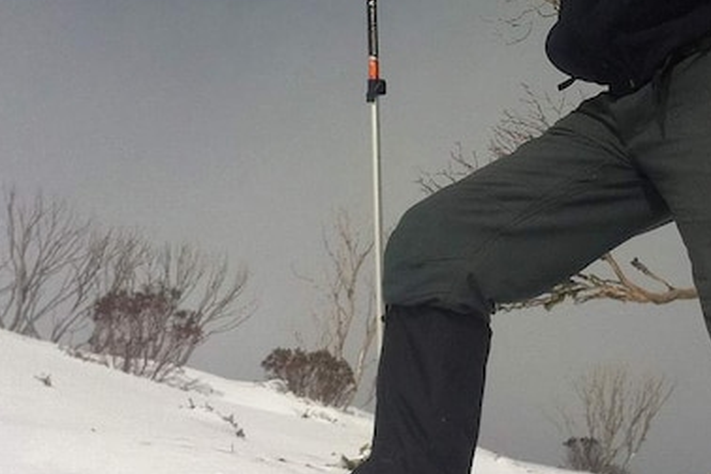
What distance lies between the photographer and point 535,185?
2.18m

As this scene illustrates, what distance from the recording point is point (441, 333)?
2.19 m

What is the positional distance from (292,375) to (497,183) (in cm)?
1734

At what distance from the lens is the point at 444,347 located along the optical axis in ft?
7.17

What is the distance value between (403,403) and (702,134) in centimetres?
82

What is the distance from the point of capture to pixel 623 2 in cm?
203

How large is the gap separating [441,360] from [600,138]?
579 millimetres

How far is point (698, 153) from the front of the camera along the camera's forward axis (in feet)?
6.36

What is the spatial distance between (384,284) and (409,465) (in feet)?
1.29

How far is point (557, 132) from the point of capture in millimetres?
2255

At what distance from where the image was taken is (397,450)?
7.11ft

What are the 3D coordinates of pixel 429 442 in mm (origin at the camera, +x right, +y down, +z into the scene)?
(156, 415, 2155)

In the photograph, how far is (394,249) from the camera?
2255 mm

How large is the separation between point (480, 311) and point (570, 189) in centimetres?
32

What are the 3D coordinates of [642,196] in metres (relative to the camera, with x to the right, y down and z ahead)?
(0.62, -0.08, 2.18)

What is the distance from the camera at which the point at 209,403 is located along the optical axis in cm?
1080

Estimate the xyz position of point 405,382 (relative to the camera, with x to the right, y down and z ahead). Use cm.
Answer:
(11, 30, 220)
